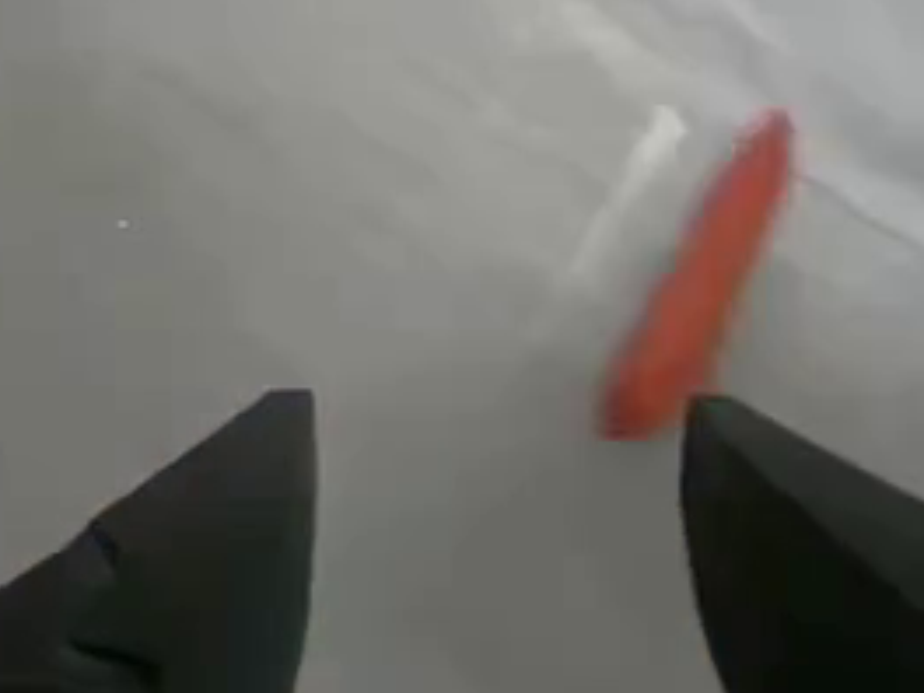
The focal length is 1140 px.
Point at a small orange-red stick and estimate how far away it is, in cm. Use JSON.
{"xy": [701, 274], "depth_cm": 19.2}
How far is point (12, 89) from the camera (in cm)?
23.4
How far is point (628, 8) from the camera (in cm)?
20.4
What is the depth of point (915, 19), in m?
0.192
